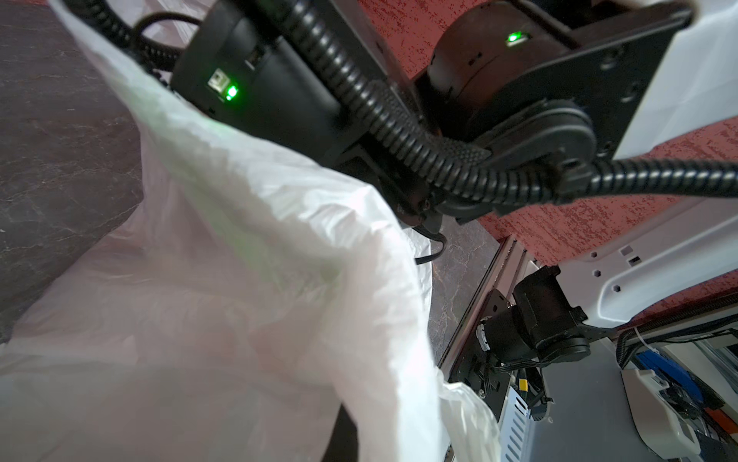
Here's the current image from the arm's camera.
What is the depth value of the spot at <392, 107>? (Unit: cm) ~7.9 cm
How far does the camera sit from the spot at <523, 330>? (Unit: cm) ~30.2 cm
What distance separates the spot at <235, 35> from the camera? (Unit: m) ~0.072 m
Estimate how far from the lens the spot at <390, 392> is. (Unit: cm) ~6.7 cm
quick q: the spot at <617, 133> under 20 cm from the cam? Yes
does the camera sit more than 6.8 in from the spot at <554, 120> No
